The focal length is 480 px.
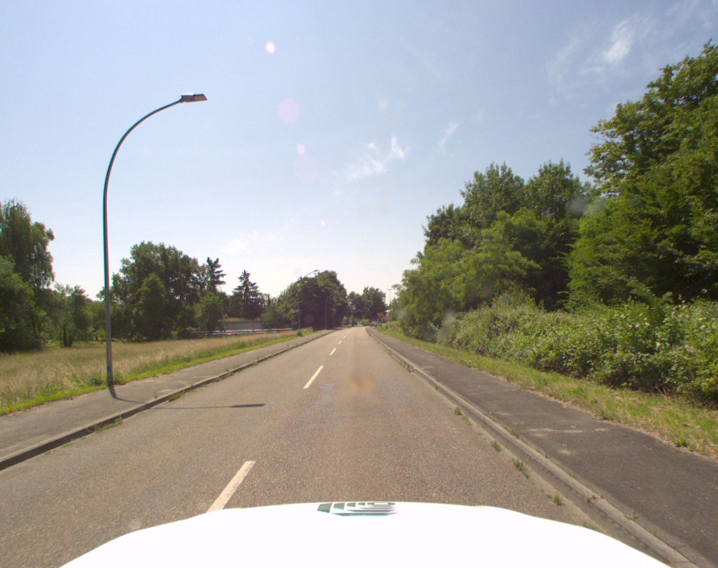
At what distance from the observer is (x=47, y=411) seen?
28.6ft

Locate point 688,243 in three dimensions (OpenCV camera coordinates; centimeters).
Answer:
(1445, -171, 2150)

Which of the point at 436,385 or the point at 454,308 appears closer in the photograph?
the point at 436,385

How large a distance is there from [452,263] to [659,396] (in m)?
27.7

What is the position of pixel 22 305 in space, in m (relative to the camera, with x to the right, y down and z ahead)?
(-36.47, 2.37, 51.15)

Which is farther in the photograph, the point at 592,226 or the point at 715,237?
the point at 592,226

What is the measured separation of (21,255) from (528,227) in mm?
62999

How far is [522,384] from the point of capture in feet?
31.7

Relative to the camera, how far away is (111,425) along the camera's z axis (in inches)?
302

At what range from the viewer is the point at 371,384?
1159 centimetres

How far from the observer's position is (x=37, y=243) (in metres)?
63.4

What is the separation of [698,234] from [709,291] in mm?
2462

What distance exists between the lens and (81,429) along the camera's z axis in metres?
7.14

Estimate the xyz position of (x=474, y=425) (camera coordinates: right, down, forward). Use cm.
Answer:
(168, 205, 687)

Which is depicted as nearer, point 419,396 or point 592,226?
point 419,396

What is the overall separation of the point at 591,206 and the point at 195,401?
2871 centimetres

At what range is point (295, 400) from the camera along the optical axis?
9.41 m

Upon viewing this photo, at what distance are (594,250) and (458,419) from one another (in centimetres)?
2573

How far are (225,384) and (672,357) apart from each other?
34.3 ft

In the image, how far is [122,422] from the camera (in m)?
7.95

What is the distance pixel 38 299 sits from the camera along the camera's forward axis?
200 feet

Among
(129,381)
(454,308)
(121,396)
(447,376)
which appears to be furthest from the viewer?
(454,308)

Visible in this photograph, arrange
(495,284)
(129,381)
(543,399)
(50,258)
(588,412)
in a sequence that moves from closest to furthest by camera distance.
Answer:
(588,412), (543,399), (129,381), (495,284), (50,258)
